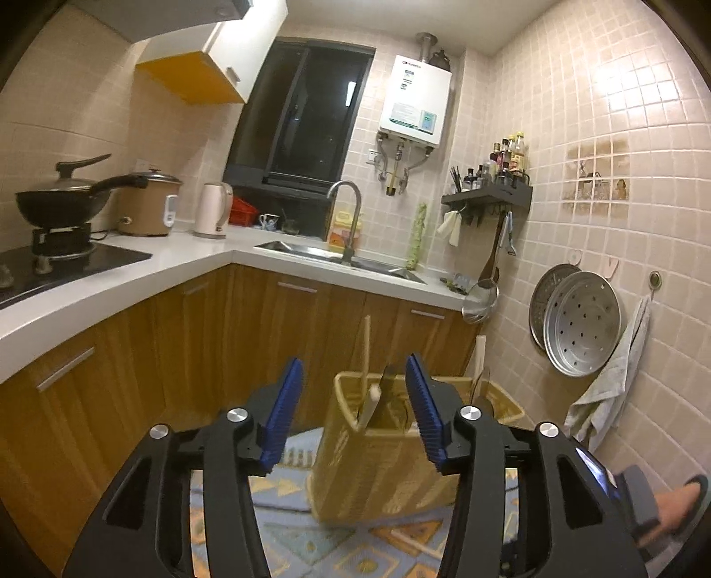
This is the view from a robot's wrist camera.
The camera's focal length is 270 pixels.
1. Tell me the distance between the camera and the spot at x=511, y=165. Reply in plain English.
0.858 m.
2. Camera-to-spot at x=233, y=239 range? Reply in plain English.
The camera is 1.080 m from the spot at x=233, y=239.
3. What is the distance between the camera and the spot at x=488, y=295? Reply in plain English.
Its depth is about 0.946 m.
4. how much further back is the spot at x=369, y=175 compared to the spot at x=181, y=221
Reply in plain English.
Close to 0.271 m.
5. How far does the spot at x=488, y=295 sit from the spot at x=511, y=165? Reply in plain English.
About 0.531 m.
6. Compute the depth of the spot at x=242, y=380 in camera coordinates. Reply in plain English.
Somewhere near 1.062 m.
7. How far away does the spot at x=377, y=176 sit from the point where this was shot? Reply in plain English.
Roughly 1.427 m from the viewpoint.
